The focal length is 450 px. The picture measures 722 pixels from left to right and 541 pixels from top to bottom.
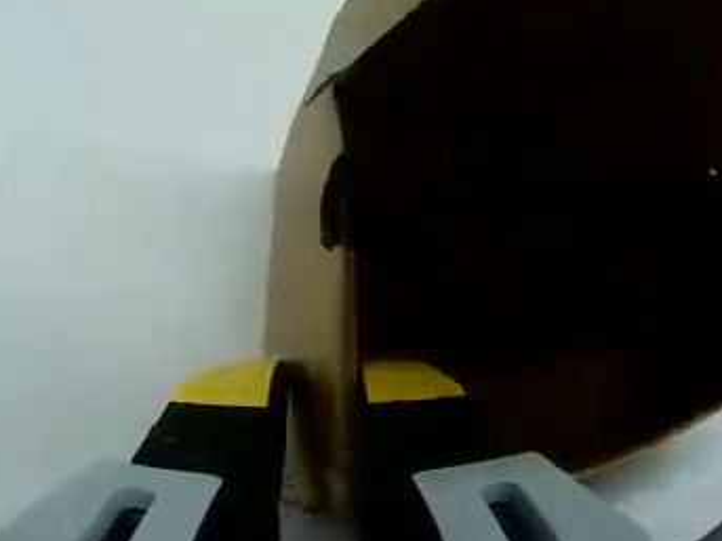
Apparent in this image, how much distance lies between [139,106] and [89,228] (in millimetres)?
76

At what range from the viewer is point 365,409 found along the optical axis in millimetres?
91

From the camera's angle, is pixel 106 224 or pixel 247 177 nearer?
pixel 106 224

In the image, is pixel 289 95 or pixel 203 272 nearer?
pixel 203 272

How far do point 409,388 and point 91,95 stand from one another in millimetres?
209

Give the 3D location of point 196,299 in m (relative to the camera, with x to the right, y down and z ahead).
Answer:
(-0.066, 0.014, 0.174)

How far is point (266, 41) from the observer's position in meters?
0.25

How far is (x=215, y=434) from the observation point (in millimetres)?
82

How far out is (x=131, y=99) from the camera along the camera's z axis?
0.647 feet

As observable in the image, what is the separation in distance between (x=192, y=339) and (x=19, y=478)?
93mm

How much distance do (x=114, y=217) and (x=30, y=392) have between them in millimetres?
85

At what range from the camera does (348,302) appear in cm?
10.3

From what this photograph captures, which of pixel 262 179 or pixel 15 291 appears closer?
pixel 15 291

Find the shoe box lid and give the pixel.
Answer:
[603,99]

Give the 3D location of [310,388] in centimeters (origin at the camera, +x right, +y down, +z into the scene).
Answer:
(-1.2, 3.1, 11.5)

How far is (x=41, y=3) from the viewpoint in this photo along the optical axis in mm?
195

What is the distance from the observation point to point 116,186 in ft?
0.58

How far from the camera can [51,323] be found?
0.471 feet
